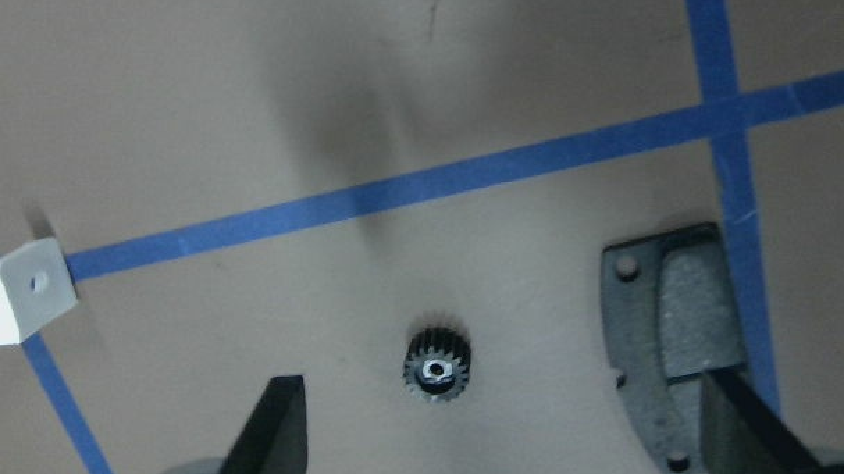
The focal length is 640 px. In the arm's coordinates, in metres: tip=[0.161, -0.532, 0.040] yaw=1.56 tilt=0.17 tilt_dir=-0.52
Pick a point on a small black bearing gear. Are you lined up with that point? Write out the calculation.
Small black bearing gear: at (437, 360)
Spot straight below the gripper: (500, 297)
Gap right in the picture ≈ -0.020 m
Gap up in the picture ≈ -0.019 m
Picture right, in the arm's axes = (cos(yaw), sin(yaw)) = (cos(1.56), sin(1.56)) = (0.011, 1.000)
Picture up, in the arm's axes = (-sin(yaw), cos(yaw)) = (-1.000, 0.011)
Move = gap right · picture right + gap up · picture up = -0.020 · (0.011, 1.000) + (-0.019) · (-1.000, 0.011) = (0.019, -0.020) m
New position = tip + move = (0.161, -0.532) + (0.019, -0.020) = (0.180, -0.552) m
Length of the move = √(0.019² + (-0.020)²) = 0.028 m
Lined up (within 0.02 m)? 0.028 ≥ 0.02, so no
